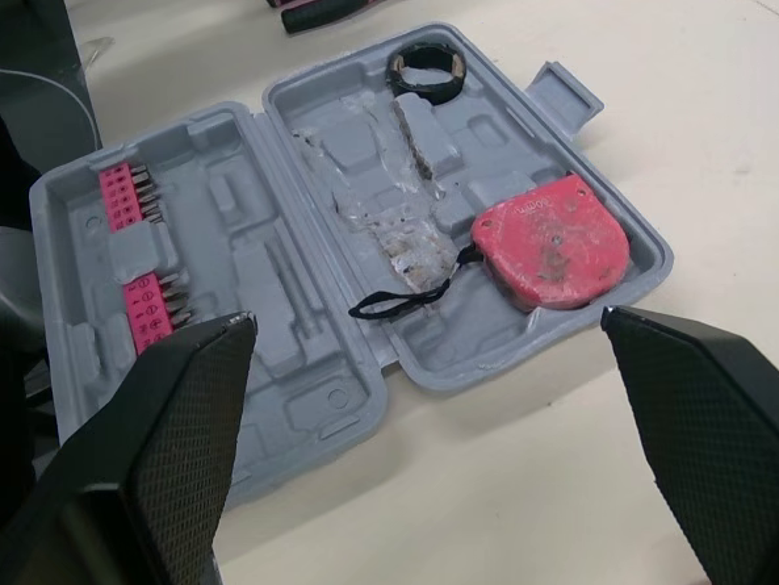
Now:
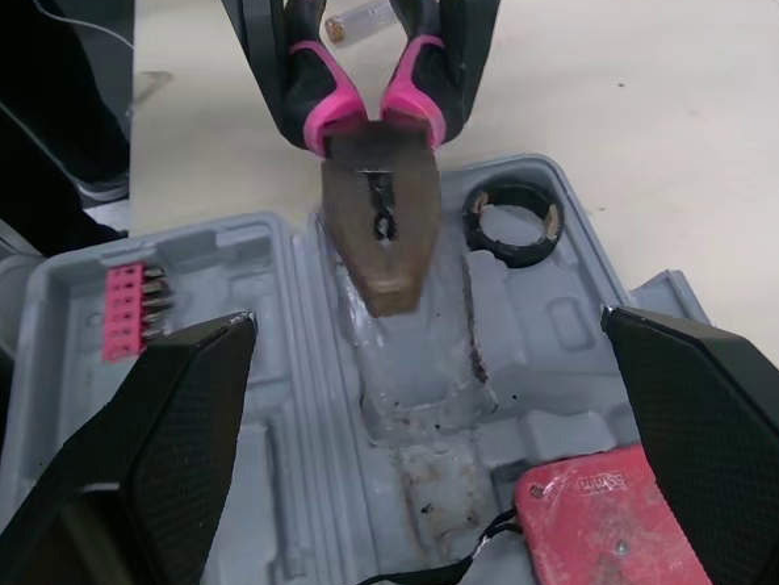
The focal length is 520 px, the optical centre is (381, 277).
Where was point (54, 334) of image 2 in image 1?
[63, 228]
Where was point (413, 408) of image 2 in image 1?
[380, 213]
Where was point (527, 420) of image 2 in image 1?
[469, 187]
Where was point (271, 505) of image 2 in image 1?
[282, 288]
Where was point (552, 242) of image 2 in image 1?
[460, 78]
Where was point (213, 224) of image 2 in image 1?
[183, 119]
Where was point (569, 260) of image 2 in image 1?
[476, 87]
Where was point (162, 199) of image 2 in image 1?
[129, 128]
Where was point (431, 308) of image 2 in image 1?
[377, 145]
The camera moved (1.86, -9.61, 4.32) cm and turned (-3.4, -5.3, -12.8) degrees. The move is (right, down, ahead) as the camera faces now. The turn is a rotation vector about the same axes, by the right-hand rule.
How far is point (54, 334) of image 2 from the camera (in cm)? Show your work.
In image 1: (63, 228)
Lens distortion: small
Corrected for the turn = (63, 228) rotated by (3.4, 5.3, 12.8) degrees = (143, 138)
Disparity in y = 138 - 334 = -196 px
Pixels from centre = 138 - 277 = -139 px
Depth = (focal length * move down - pixels from centre * move ahead) / disparity = (520 * (-9.61) - (-139) * 4.32) / (-196) = (-4997.2 - (-600.48)) / (-196) = -4396.72 / (-196) = 22.4 cm
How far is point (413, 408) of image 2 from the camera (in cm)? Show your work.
In image 1: (380, 213)
Lens distortion: small
Corrected for the turn = (380, 213) rotated by (3.4, 5.3, 12.8) degrees = (446, 188)
Disparity in y = 188 - 408 = -220 px
Pixels from centre = 188 - 277 = -89 px
Depth = (focal length * move down - pixels from centre * move ahead) / disparity = (520 * (-9.61) - (-89) * 4.32) / (-220) = (-4997.2 - (-384.48)) / (-220) = -4612.72 / (-220) = 21.0 cm
